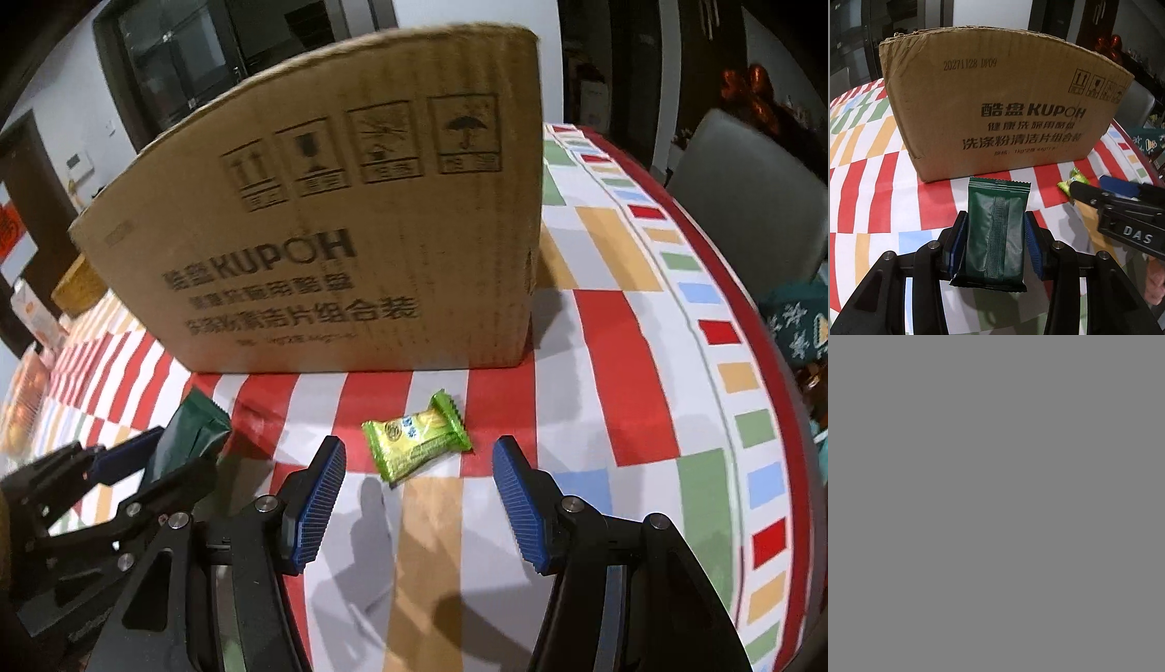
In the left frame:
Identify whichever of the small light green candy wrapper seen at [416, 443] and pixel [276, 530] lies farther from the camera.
The small light green candy wrapper seen at [416, 443]
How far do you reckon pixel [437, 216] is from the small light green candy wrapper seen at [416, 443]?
Around 9.2 cm
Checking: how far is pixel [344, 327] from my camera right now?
Around 14.0 cm
